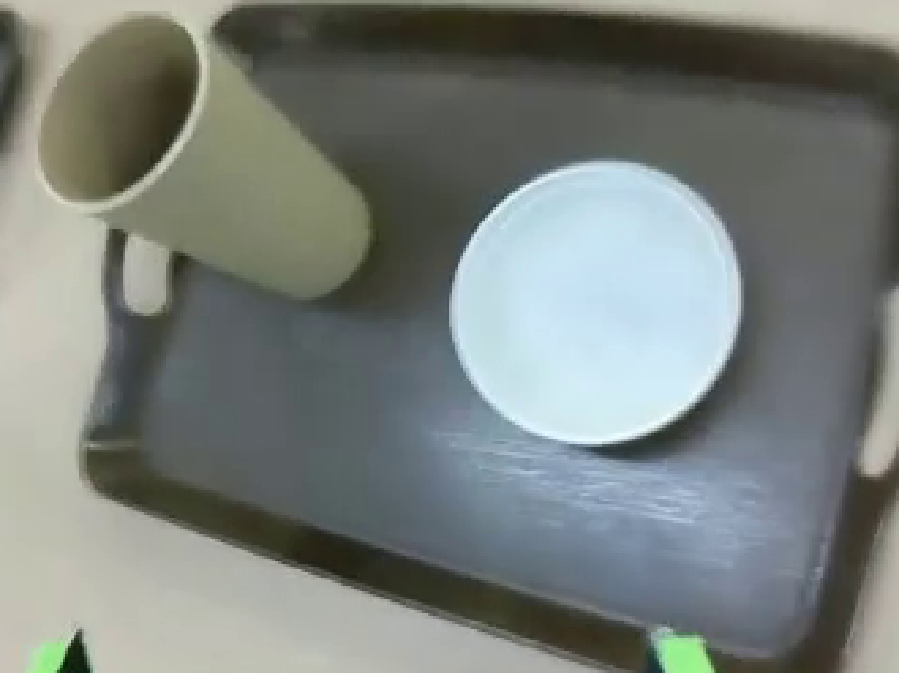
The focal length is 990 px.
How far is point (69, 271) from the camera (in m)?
0.642
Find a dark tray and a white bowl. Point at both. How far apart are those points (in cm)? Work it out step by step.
Dark tray: pixel (320, 434), depth ≈ 51.5 cm
White bowl: pixel (597, 284), depth ≈ 41.9 cm
Gap in the image plane ≈ 13.9 cm
Depth gap = 51.5 - 41.9 = 9.6 cm
Distance = sqrt(gap in the image plane^2 + depth gap^2) = sqrt(13.9^2 + 9.6^2) = 16.9 cm
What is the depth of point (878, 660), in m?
0.346
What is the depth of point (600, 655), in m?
0.411
